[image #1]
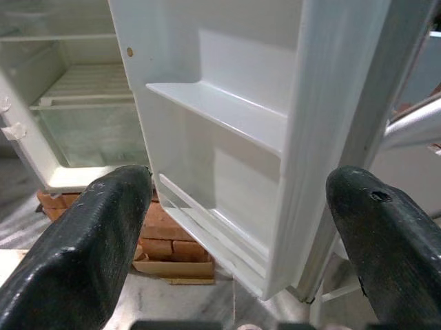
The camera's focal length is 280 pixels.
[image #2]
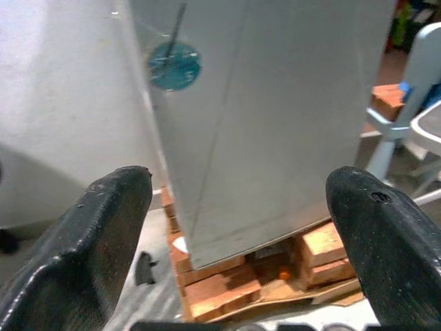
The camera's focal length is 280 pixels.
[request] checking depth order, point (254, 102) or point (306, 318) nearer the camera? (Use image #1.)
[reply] Point (254, 102)
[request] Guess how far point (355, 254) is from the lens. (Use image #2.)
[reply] 8.4 cm
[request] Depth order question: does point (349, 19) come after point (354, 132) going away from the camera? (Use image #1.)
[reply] Nope
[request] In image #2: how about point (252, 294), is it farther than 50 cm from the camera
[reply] Yep
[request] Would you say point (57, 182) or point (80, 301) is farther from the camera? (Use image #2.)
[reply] Point (57, 182)
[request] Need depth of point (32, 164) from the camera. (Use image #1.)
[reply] 76.5 cm
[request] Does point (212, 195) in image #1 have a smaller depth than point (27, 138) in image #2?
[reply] Yep
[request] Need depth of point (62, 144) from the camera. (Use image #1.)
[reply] 83.3 cm
